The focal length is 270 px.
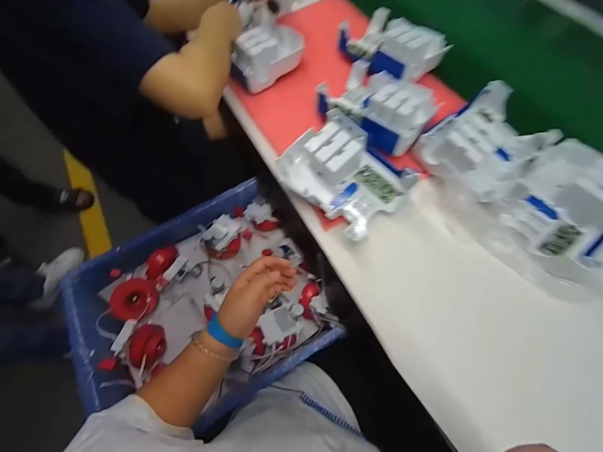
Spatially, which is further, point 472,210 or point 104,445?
point 472,210

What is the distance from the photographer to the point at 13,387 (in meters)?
1.044

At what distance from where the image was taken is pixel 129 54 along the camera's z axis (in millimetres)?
553

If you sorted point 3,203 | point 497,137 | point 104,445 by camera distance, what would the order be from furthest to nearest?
1. point 3,203
2. point 497,137
3. point 104,445

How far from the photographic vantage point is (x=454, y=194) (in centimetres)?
41.7

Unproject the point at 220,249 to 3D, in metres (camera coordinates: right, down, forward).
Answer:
(-0.192, 0.056, 0.644)

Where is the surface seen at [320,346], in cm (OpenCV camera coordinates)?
(3.6, 22.7, 51.2)

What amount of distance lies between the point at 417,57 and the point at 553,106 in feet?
2.032

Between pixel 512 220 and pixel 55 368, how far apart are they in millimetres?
1574

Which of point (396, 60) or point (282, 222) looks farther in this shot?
point (282, 222)

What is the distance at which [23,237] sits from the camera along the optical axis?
121.1 cm

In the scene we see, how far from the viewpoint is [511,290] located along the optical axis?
14.63 inches

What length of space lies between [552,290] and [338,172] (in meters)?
0.341

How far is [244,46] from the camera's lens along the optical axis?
50.0 cm

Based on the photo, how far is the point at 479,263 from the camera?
0.387m

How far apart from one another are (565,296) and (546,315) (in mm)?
35

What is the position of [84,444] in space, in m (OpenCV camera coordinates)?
(-0.197, 0.198, 0.246)

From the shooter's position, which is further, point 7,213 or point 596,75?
point 7,213

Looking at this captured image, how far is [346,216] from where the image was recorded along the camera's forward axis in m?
0.424

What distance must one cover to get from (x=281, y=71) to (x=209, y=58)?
202 mm

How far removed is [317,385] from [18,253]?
1.471 meters

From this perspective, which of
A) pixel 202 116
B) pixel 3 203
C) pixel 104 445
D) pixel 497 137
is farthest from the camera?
pixel 3 203

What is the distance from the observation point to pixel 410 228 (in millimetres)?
425
